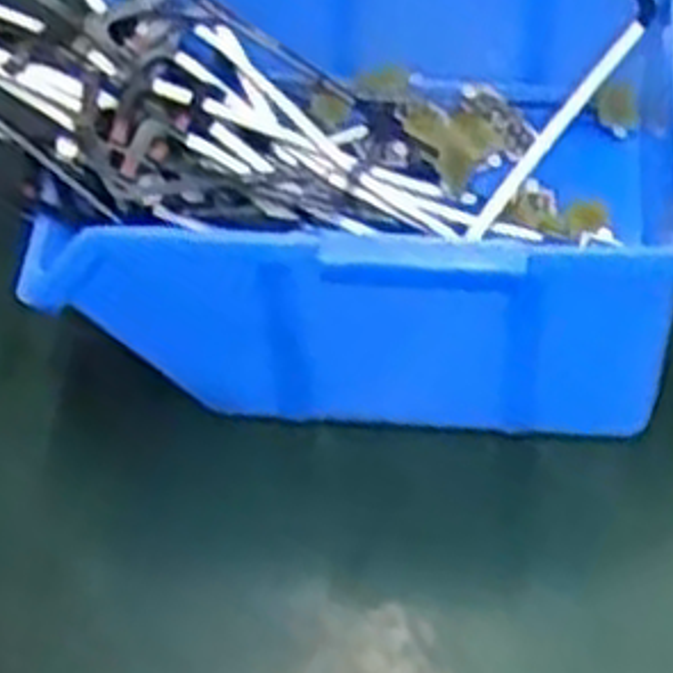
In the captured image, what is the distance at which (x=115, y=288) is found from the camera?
302mm

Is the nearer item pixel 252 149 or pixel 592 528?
pixel 592 528

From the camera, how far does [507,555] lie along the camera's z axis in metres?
0.315

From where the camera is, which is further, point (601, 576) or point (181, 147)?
point (181, 147)

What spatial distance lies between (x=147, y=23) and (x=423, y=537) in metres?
0.135

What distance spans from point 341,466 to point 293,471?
0.036ft

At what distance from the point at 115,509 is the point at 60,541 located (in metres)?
0.014

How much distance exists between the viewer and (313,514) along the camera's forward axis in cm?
32.8

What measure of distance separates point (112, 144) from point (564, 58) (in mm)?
125

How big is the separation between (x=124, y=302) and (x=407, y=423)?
67 millimetres

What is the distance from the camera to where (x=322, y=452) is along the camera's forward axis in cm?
33.4

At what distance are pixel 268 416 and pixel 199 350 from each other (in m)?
0.029

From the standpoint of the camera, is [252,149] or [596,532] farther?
[252,149]

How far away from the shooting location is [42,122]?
1.077 feet

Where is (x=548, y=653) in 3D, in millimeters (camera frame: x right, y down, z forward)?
(43, 65, 299)

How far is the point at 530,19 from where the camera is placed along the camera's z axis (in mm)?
386

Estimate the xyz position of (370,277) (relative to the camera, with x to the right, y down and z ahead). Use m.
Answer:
(0.006, -0.011, 0.275)

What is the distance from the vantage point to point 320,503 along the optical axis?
1.080 ft

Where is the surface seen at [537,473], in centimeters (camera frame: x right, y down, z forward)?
(4.4, 3.0, 32.5)

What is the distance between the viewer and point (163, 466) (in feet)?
1.098

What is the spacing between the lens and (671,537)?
0.310 meters
